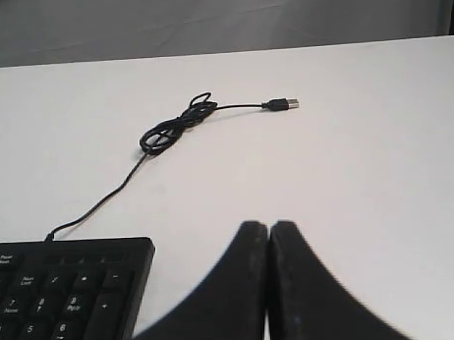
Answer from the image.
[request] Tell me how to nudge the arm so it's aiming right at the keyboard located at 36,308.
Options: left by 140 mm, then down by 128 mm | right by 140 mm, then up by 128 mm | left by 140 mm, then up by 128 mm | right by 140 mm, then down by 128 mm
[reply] left by 140 mm, then down by 128 mm
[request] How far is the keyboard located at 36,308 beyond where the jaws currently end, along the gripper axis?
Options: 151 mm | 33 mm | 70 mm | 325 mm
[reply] 151 mm
